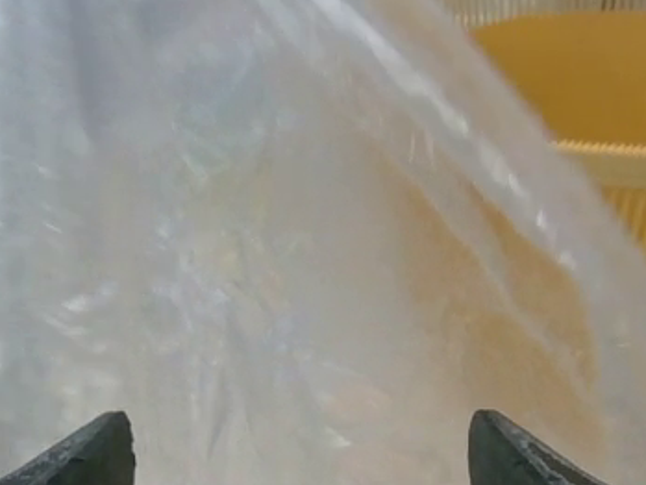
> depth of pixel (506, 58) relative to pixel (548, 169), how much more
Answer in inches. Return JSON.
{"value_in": 8.9}
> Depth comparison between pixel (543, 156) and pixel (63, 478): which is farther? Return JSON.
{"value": "pixel (543, 156)"}
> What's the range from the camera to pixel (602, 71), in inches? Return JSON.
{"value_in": 21.3}
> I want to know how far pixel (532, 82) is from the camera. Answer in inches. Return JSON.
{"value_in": 21.7}
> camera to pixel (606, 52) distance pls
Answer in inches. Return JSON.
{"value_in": 21.0}
